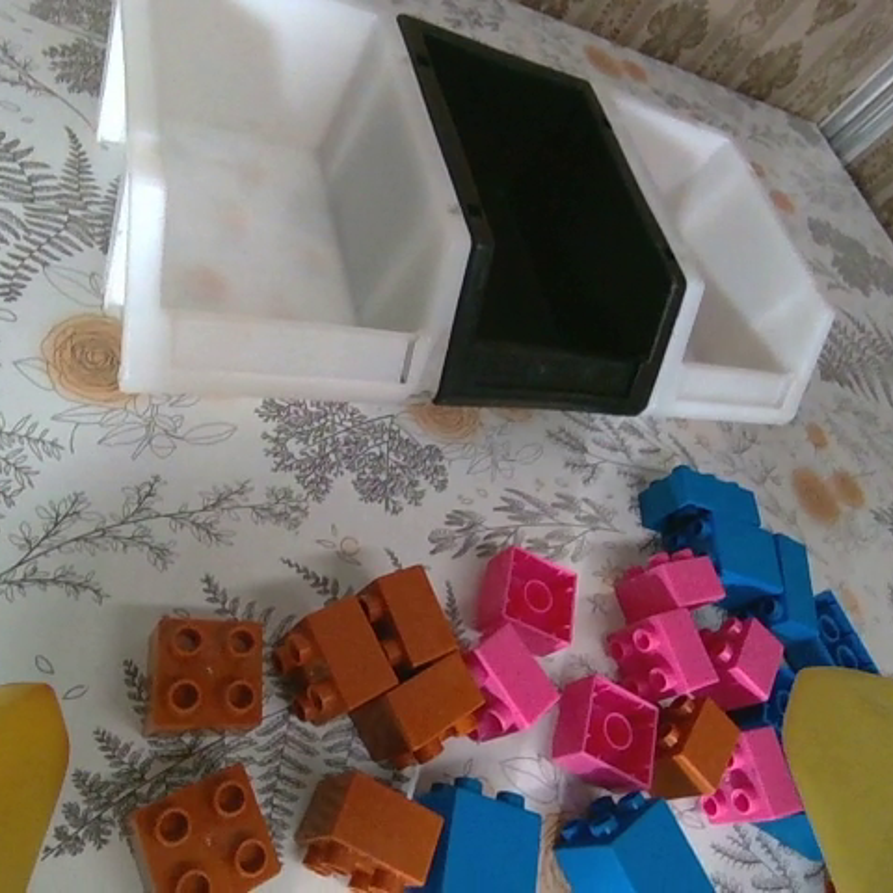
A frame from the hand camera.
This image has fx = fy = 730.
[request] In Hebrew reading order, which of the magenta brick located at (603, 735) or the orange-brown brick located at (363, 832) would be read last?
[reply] The orange-brown brick
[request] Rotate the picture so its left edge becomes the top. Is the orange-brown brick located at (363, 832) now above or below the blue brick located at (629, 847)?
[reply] Above
